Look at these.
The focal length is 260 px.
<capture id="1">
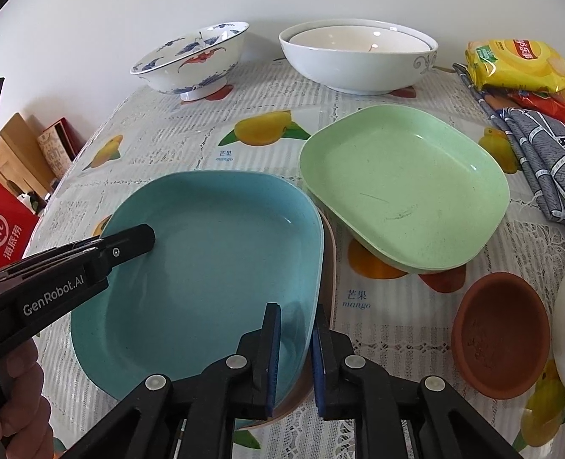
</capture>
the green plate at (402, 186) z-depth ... 18.6 centimeters
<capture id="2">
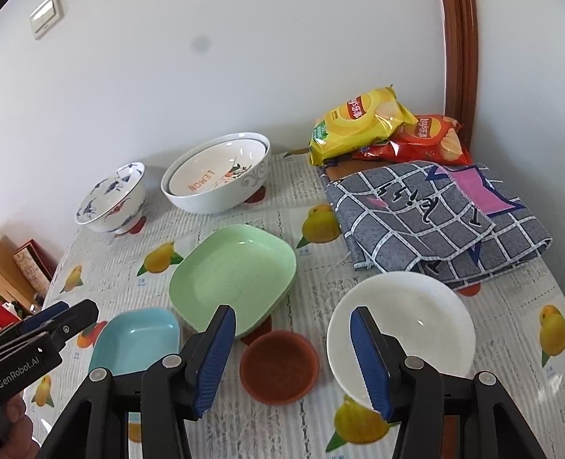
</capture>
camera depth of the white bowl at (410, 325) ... 20.6 centimeters
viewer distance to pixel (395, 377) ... 6.5 centimeters
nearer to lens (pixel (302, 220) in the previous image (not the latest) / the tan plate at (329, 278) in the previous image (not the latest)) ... The tan plate at (329, 278) in the previous image (not the latest)
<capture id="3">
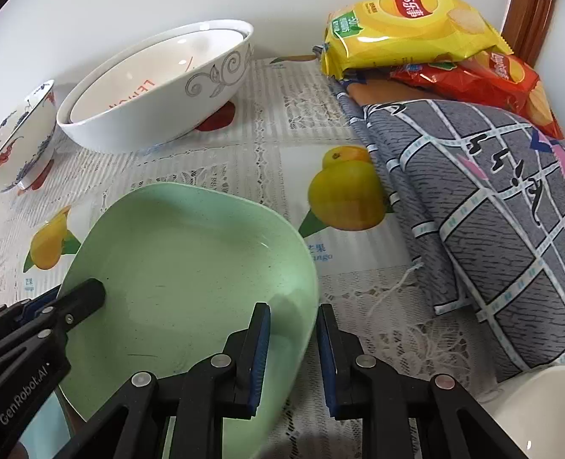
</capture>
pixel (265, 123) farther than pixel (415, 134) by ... 8.4 centimeters
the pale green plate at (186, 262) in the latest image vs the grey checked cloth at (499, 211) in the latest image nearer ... The grey checked cloth
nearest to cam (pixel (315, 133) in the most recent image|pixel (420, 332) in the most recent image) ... Pixel (420, 332) in the most recent image
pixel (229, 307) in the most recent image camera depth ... 13.0 centimeters
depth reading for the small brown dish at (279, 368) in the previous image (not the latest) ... 21.9 centimeters
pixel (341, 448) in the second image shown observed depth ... 16.1 centimeters
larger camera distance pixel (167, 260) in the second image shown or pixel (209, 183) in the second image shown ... Pixel (209, 183) in the second image shown
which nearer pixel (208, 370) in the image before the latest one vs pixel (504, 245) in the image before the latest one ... Pixel (208, 370) in the image before the latest one
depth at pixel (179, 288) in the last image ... 13.6 centimeters
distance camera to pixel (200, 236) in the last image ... 14.7 centimeters
